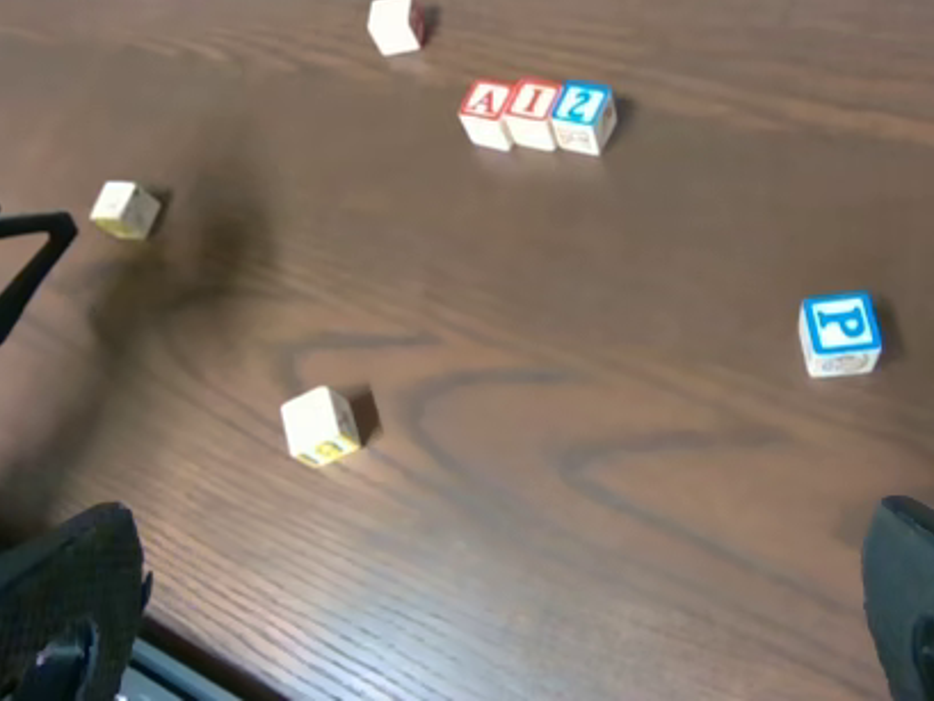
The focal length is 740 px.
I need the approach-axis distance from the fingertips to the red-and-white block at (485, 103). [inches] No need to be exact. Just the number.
16
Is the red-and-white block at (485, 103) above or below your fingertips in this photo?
above
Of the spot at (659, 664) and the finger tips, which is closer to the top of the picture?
the finger tips
